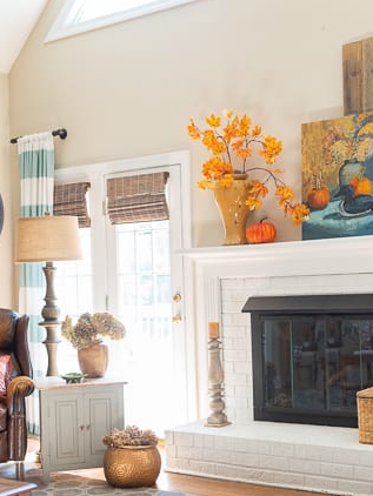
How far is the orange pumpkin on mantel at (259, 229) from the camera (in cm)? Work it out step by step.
Edges: (245, 232), (277, 232)
Actual size ≈ 19.3 cm
Size in the image = 277 − 245 = 32 px
Focal length ≈ 770 px
Depth = focal length × actual size ÷ size in the image = 770 × 19.3 ÷ 32 = 464.4 cm
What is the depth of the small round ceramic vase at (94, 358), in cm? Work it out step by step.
Edges: (93, 343), (93, 379)
Actual size ≈ 22.1 cm
Size in the image = 379 − 343 = 36 px
Depth = focal length × actual size ÷ size in the image = 770 × 22.1 ÷ 36 = 472.7 cm
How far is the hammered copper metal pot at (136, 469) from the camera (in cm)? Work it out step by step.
Edges: (103, 466), (161, 466)
Actual size ≈ 32.0 cm
Size in the image = 161 − 103 = 58 px
Depth = focal length × actual size ÷ size in the image = 770 × 32.0 ÷ 58 = 424.8 cm
